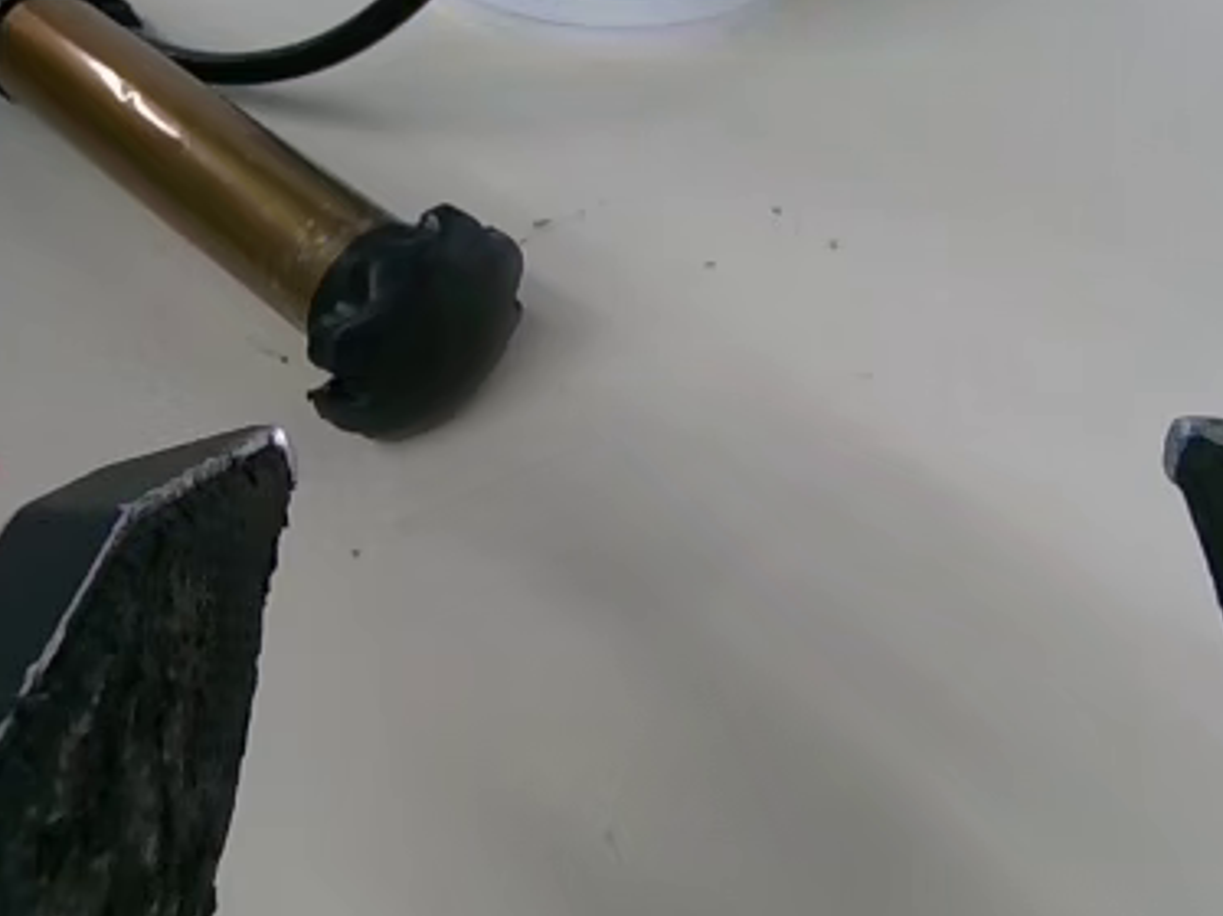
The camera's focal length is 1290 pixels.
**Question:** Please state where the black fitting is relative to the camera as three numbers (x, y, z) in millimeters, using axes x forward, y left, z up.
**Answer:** (225, 36, 10)

